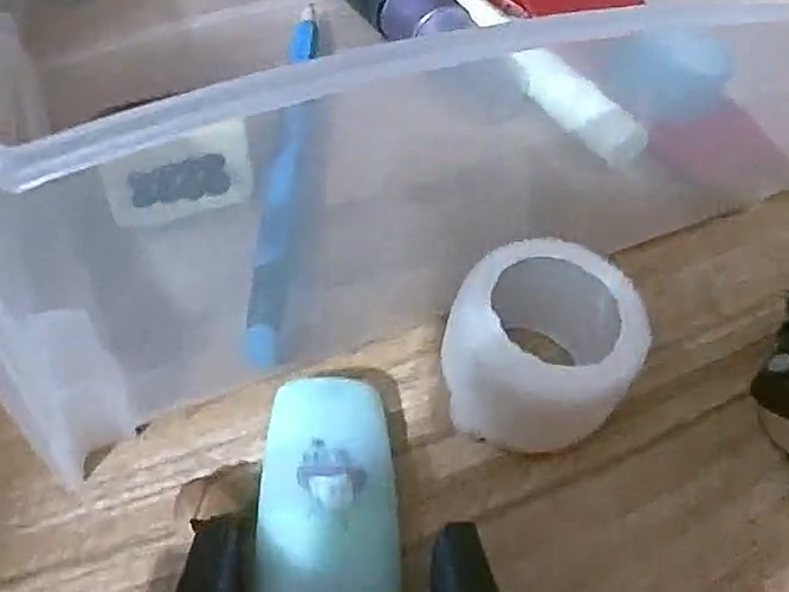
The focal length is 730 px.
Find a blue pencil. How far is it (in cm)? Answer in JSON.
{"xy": [286, 177], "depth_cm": 10.0}
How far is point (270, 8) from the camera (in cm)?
23.3
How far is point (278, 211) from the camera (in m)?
0.107
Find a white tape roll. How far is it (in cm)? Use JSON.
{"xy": [550, 289], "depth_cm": 14.7}
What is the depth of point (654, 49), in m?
0.110
